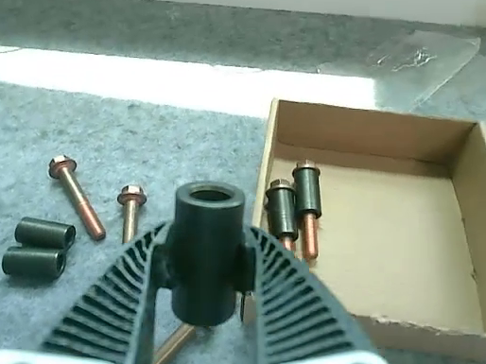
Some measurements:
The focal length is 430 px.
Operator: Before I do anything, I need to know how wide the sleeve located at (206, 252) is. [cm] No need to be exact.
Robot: 2
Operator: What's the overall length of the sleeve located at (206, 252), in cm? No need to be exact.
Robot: 4
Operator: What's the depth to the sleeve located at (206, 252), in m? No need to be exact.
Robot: 0.11
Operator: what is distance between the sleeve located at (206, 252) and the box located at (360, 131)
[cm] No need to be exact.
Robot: 24
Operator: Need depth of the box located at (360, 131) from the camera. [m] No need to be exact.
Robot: 0.33
